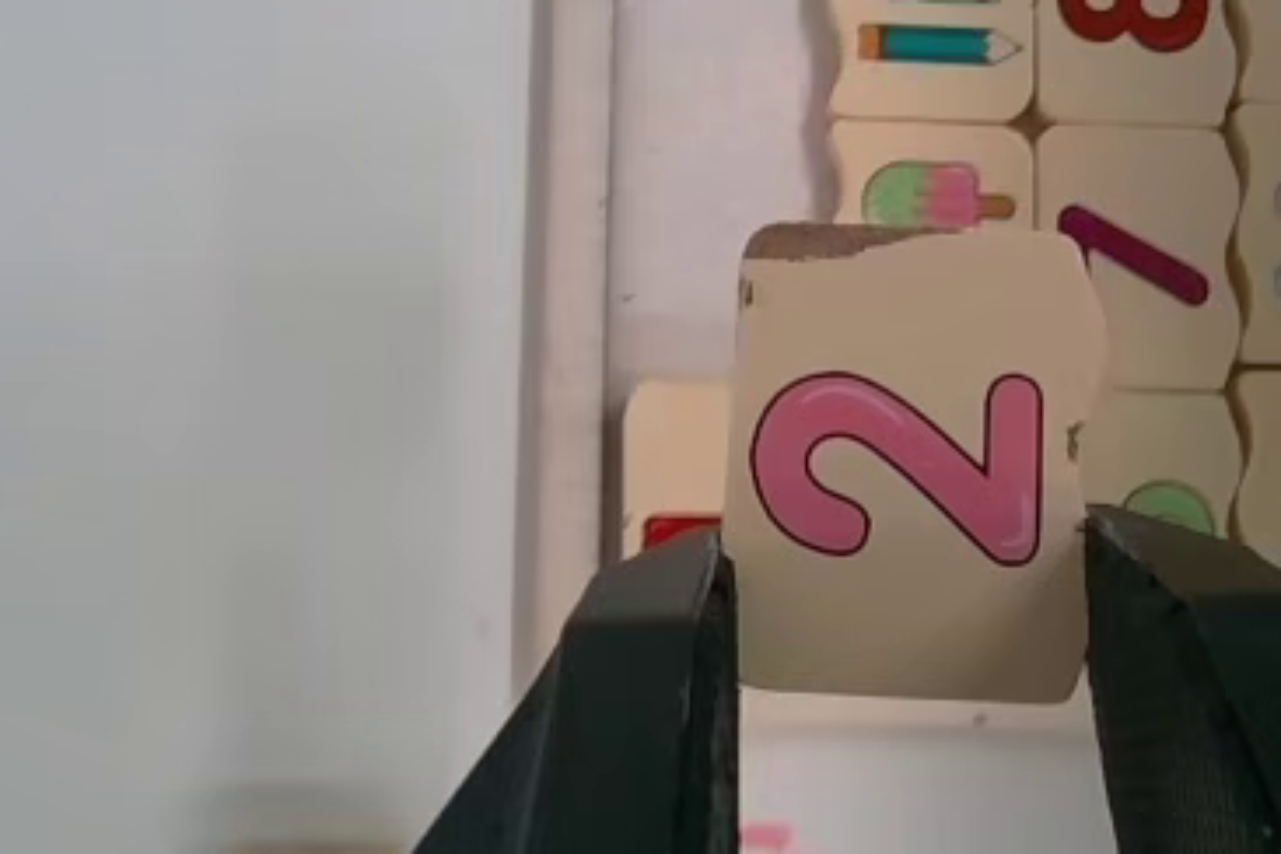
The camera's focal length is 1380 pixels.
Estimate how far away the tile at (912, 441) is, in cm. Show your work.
Actual size: about 3.3 cm
Endpoints: (899, 693), (924, 231)
Size in pixels = sqrt((924 - 899)^2 + (693 - 231)^2) = 463 px
Distance = focal length * actual size / size in pixels = 1380 * 3.3 / 463 = 9.8 cm
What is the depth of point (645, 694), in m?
0.074
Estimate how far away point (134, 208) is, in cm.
17.4
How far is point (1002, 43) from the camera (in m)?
0.185
